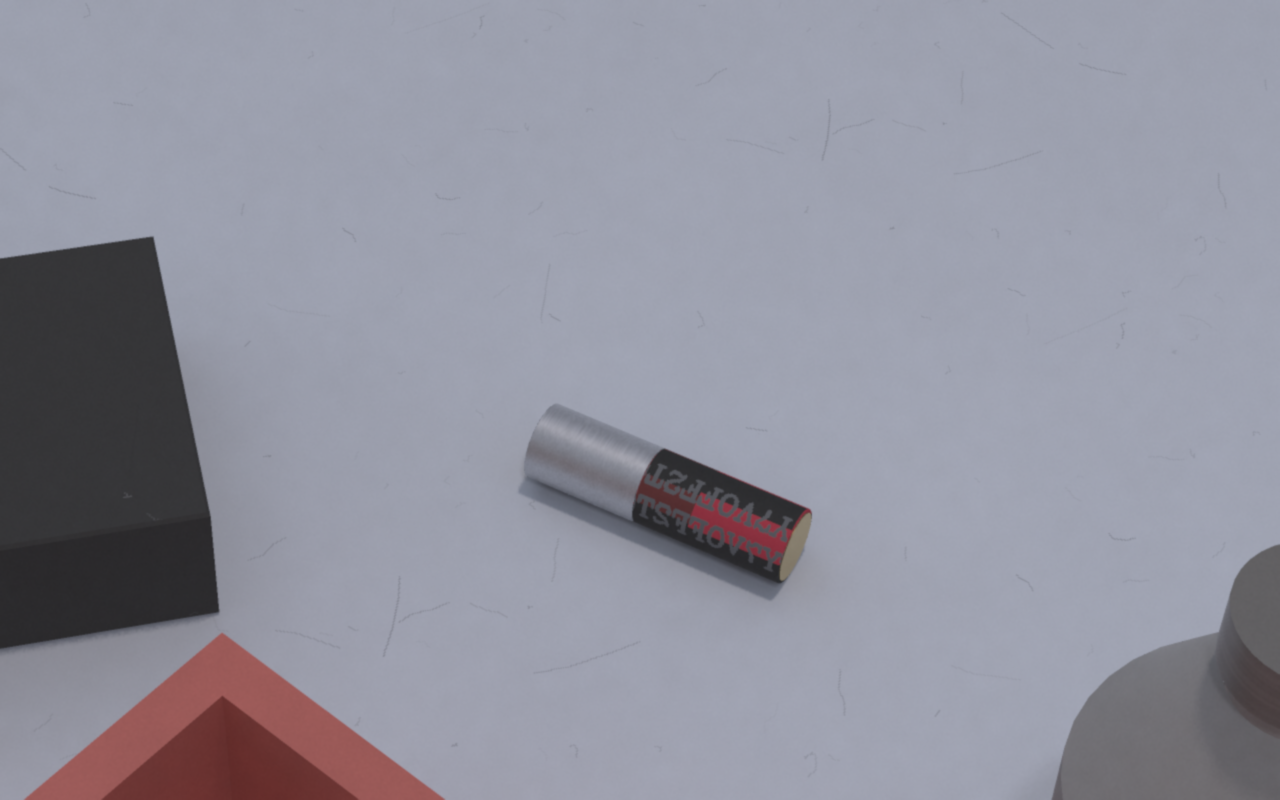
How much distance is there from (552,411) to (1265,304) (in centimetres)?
18.5

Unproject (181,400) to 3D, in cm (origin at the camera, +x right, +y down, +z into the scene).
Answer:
(-10.1, 0.0, 72.2)

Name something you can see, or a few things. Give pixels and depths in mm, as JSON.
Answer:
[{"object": "battery", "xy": [668, 492], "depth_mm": 736}]

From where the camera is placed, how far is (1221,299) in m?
0.805

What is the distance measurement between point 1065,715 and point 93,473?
0.719ft

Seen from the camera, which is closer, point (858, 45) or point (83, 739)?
point (83, 739)

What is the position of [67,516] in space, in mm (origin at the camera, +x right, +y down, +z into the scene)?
(-123, 25, 700)

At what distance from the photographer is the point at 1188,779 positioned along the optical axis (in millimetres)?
539

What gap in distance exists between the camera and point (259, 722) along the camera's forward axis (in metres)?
0.619

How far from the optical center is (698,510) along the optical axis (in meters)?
0.733

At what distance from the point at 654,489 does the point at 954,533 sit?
0.072 meters

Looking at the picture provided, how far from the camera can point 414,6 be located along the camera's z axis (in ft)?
2.828

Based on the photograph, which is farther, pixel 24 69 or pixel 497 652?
pixel 24 69

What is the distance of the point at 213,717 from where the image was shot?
0.624 meters

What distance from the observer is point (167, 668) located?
718 mm

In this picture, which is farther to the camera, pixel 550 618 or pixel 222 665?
pixel 550 618

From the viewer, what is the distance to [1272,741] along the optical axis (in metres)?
0.530

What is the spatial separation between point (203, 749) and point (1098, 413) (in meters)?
0.253
